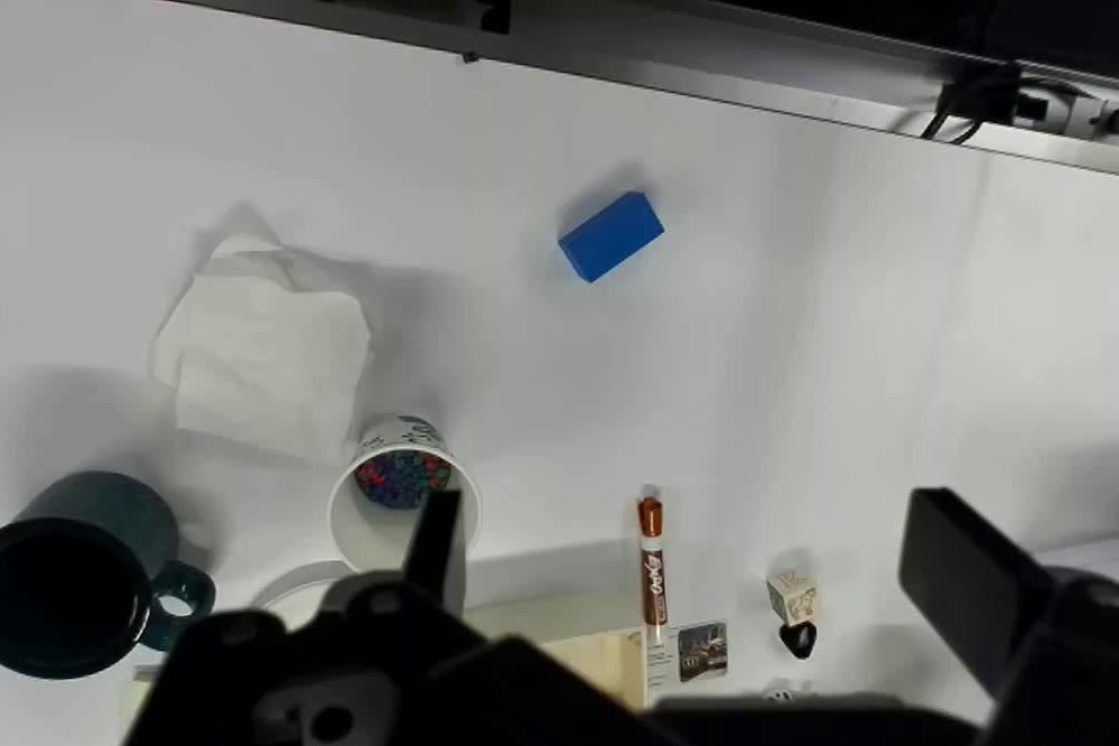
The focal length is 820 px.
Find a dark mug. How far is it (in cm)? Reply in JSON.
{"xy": [66, 578], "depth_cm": 53.6}
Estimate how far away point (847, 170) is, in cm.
57.8
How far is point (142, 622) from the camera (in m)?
0.489
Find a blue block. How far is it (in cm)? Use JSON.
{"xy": [619, 231], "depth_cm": 54.0}
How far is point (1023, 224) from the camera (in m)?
0.613
